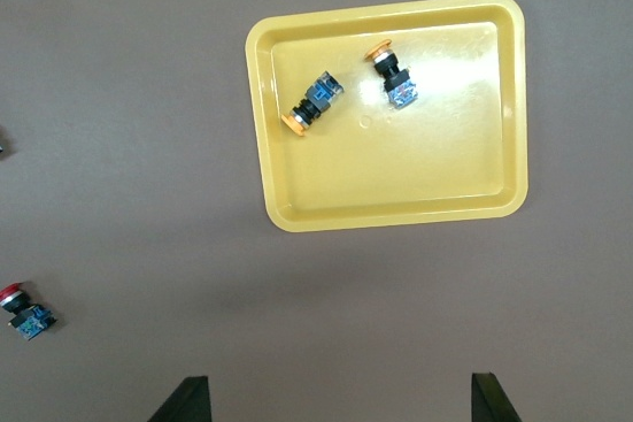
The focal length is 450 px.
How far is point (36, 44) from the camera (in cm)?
57.4
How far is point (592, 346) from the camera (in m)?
0.611
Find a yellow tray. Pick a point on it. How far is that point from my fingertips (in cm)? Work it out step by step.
Where the fingertips would meet: pixel (341, 382), depth ≈ 16.4 cm
Yellow tray: pixel (442, 158), depth ≈ 57.5 cm
Ahead = object depth - fingertip depth = 57.5 - 16.4 = 41.1 cm
Right of the fingertips ≈ 10.4 cm
Down from the fingertips ≈ -14.0 cm
Total distance = sqrt(ahead^2 + right^2 + down^2) = sqrt(41.1^2 + 10.4^2 + (-14.0)^2) = 44.6 cm
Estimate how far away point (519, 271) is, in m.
0.596
